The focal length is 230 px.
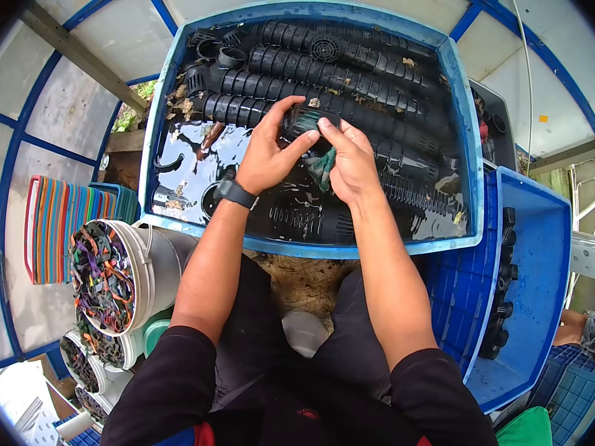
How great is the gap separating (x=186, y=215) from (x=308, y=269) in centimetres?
53.7

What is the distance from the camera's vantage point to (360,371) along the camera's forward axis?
342 millimetres

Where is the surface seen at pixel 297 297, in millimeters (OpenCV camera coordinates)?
(1, 285, 847)

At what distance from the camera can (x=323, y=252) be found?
419 mm

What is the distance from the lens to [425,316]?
265 millimetres

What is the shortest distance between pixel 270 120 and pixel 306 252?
23.8 centimetres

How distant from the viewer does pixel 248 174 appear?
306 mm

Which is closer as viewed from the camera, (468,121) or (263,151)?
(263,151)

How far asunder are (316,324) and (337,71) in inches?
30.50

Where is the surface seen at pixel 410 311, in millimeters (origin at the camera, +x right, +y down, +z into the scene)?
(152, 119, 265)

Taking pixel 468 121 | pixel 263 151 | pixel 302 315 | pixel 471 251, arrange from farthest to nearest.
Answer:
pixel 302 315
pixel 471 251
pixel 468 121
pixel 263 151

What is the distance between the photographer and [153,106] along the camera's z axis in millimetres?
416

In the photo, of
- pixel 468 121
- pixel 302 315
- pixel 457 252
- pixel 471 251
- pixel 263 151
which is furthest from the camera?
pixel 302 315

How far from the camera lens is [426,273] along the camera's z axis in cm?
75.0

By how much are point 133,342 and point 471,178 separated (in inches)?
43.36

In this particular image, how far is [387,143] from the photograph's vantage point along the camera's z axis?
0.437 metres

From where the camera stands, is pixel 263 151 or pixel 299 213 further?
pixel 299 213

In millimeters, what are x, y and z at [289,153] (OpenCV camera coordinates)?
(-11, -95, 299)

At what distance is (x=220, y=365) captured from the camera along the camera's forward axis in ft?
1.203

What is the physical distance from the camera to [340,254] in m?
0.418

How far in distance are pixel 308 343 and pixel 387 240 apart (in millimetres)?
442

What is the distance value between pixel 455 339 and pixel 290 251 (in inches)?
22.18

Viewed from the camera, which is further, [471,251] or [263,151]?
[471,251]
